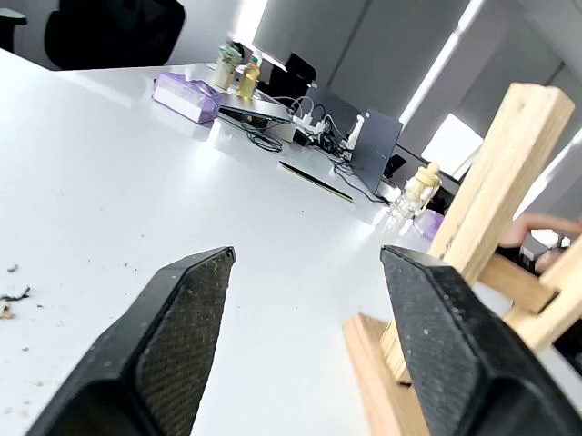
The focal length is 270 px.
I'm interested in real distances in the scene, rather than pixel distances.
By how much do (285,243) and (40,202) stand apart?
0.227 meters

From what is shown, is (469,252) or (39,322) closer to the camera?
(39,322)

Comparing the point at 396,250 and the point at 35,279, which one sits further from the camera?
the point at 35,279

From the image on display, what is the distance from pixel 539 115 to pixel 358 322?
19.6 centimetres

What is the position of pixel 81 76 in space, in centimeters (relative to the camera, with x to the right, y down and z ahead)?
(-35.7, -26.0, 44.7)

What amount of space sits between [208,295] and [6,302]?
137 mm

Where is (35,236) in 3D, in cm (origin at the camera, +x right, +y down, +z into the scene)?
(-17.1, 0.0, 17.7)

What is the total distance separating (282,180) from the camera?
1.830 feet

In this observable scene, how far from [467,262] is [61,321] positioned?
23.9 centimetres

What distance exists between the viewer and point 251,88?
1.096 m

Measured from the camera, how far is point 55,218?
0.197m

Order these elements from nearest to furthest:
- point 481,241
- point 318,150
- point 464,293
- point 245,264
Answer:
point 464,293, point 481,241, point 245,264, point 318,150

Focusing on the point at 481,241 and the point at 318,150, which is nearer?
the point at 481,241

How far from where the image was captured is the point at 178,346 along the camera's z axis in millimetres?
63

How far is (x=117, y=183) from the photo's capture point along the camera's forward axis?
0.267m

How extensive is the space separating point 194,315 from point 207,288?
0.035 feet

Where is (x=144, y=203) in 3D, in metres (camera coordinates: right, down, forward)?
(-0.149, -0.031, 0.263)

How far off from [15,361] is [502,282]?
0.981 ft

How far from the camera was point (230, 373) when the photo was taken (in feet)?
0.555

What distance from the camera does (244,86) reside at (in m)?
1.086

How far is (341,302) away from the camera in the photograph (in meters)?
0.305

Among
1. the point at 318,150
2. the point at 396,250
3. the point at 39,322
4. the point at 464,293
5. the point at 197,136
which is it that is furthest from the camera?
the point at 318,150

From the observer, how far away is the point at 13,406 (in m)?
0.109
